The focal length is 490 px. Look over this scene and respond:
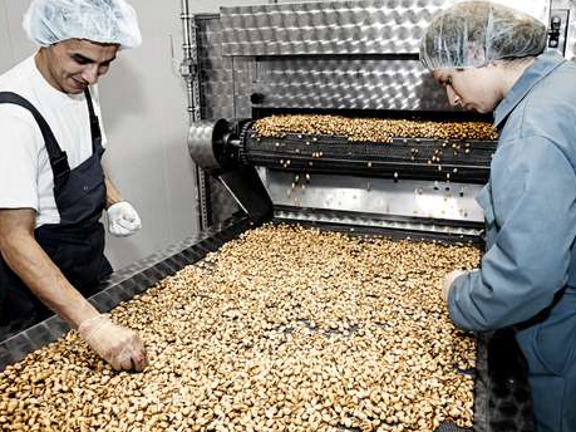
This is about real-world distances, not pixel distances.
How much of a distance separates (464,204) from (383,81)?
0.76 meters

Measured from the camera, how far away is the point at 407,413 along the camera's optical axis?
49.3 inches

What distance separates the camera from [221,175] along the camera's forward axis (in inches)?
100

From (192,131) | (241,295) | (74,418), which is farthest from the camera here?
(192,131)

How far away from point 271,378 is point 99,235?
1032mm

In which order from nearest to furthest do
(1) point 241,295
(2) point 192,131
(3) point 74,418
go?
(3) point 74,418 → (1) point 241,295 → (2) point 192,131

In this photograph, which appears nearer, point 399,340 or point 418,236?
point 399,340

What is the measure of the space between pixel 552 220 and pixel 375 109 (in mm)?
1606

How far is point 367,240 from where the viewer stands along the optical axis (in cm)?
250

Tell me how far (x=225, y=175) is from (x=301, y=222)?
0.51 metres

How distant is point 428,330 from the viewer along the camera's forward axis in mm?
1641

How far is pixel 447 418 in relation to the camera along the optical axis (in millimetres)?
1238

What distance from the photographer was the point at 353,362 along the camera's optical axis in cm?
149

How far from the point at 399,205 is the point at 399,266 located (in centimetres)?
52

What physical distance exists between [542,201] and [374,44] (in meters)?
1.39

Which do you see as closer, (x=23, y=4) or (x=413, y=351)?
(x=413, y=351)

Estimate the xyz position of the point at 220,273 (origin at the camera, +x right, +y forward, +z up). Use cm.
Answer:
(-29, 214, -25)

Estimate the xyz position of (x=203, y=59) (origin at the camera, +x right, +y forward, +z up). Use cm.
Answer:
(-48, 285, 90)

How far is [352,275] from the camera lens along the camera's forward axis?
6.92ft

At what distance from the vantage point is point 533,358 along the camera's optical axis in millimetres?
1416

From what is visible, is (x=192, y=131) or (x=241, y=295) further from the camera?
(x=192, y=131)

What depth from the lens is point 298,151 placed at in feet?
7.69

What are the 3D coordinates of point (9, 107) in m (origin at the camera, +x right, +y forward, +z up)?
(-0.83, 1.50, 0.33)
